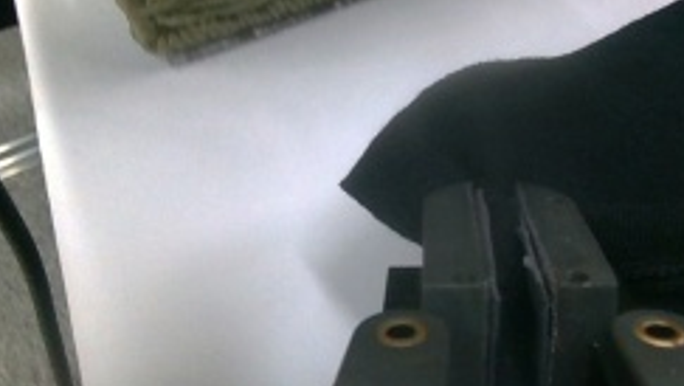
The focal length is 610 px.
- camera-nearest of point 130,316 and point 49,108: point 130,316
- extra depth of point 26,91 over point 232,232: 120.4 centimetres
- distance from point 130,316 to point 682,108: 13.6 centimetres
